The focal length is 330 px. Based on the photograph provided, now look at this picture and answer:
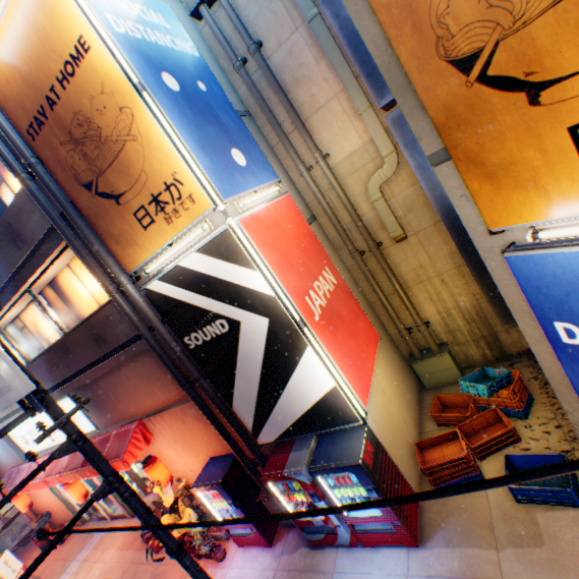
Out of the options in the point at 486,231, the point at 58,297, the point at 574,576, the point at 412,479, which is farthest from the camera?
the point at 58,297

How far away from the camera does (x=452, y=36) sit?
282cm

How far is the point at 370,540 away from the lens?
639 centimetres

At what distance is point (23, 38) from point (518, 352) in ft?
39.3

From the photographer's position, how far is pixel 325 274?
7.42m

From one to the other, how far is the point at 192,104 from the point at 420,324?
724 centimetres

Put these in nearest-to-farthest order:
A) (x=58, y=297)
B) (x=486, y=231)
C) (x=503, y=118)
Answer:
1. (x=503, y=118)
2. (x=486, y=231)
3. (x=58, y=297)

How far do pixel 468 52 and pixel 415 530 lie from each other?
7.34 metres

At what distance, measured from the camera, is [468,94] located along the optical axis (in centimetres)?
301

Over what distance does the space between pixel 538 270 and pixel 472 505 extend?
4881 mm

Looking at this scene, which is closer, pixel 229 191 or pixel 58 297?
pixel 229 191

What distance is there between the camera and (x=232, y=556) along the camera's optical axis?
27.0ft

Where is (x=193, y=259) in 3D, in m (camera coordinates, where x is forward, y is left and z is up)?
(5.81, 1.72, 0.54)

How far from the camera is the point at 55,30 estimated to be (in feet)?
15.8

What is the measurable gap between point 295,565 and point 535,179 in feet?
27.1

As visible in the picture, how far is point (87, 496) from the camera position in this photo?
37.6 feet

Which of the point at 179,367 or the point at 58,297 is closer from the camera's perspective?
the point at 179,367

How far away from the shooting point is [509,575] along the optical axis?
4.98 m

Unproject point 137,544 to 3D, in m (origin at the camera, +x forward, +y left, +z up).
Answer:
(10.87, 4.99, -8.37)

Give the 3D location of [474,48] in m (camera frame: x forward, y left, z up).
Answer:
(2.74, -1.58, 2.06)

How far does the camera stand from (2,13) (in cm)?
509

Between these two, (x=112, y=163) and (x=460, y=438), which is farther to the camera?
(x=460, y=438)

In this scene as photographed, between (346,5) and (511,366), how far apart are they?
8457mm
